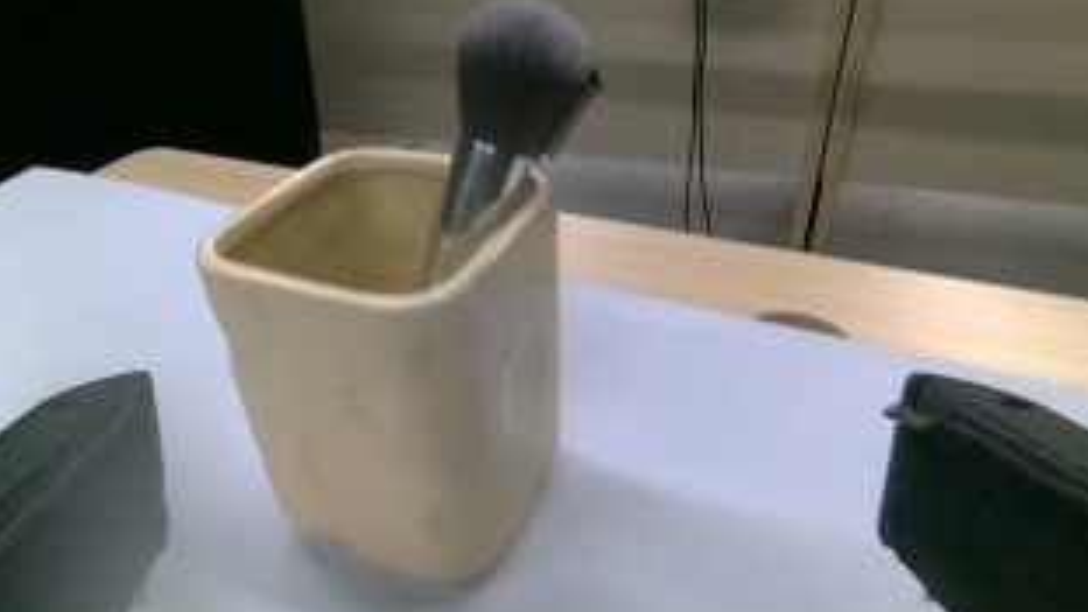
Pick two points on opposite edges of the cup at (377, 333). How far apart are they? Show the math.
True size ≈ 12.9 cm
Edges: (377, 152), (377, 561)
Size in the image = 561 − 152 = 409 px
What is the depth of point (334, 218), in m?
0.248
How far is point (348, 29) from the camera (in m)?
1.563
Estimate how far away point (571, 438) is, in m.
0.283
